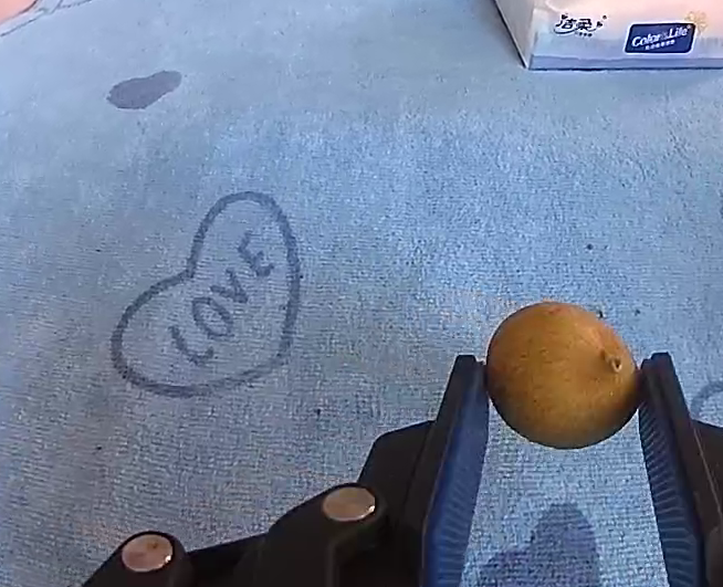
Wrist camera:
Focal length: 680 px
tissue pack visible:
yes
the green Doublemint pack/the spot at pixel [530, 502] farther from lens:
can't see any green Doublemint pack
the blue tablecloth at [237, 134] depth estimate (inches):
10.4
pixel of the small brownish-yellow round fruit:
[563, 374]
